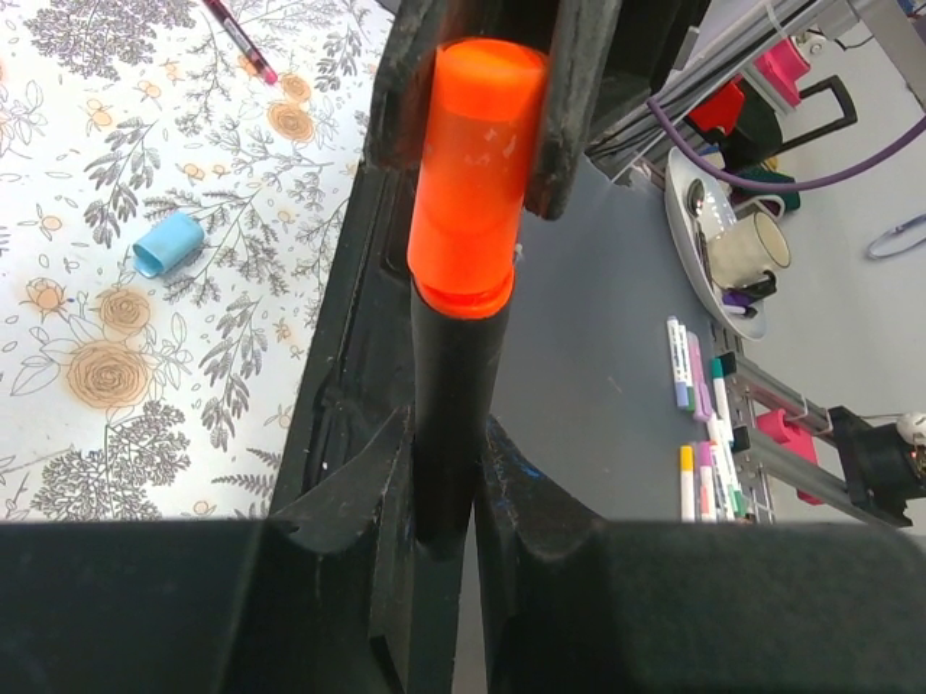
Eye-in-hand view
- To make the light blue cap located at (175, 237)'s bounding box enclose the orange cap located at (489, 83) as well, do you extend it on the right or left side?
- Right
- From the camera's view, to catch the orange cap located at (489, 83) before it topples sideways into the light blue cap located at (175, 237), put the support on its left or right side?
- Left
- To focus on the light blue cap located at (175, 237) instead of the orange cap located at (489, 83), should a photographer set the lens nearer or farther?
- Farther
